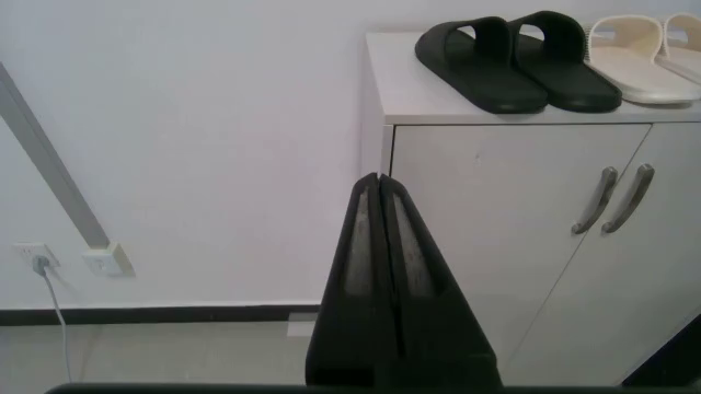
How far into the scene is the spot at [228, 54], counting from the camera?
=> Looks like 50.3 centimetres.
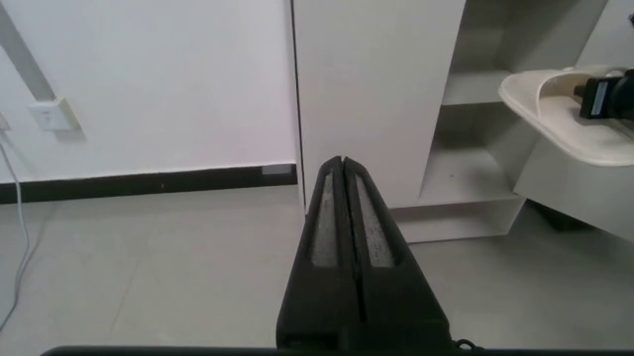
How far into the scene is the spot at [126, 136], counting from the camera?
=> Looks like 75.5 centimetres.
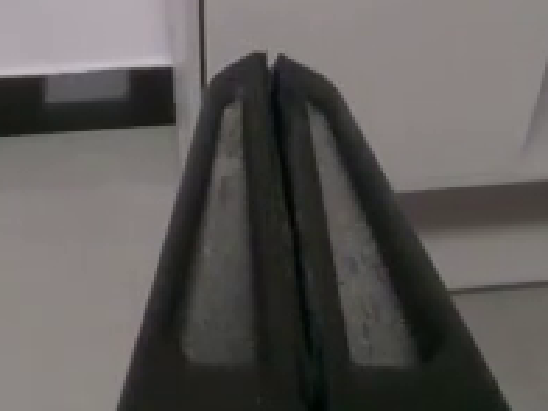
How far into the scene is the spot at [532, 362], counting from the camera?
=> Looks like 73.3 centimetres.
